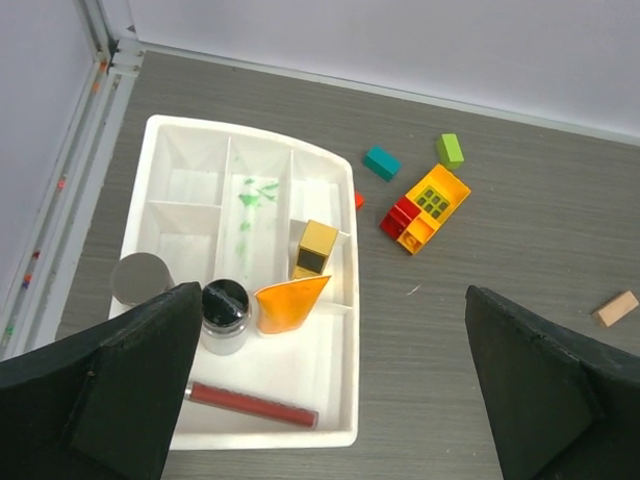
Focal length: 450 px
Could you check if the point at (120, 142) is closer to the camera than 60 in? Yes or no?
yes

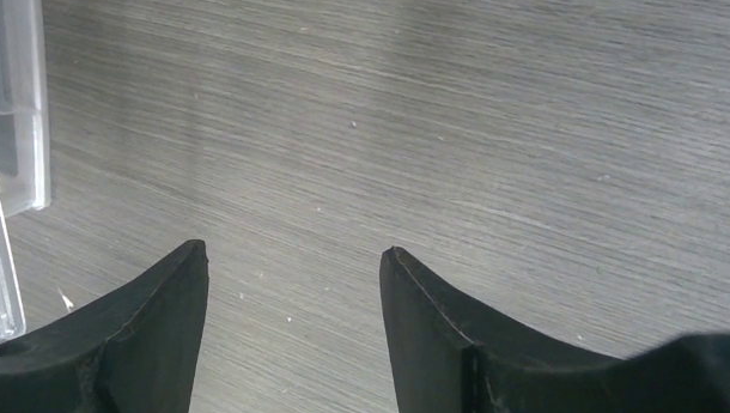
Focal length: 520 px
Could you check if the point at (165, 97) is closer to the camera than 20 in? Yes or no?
yes

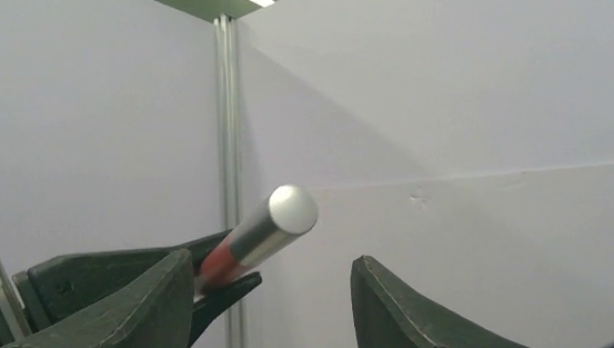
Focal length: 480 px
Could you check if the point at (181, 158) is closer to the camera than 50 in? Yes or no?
yes

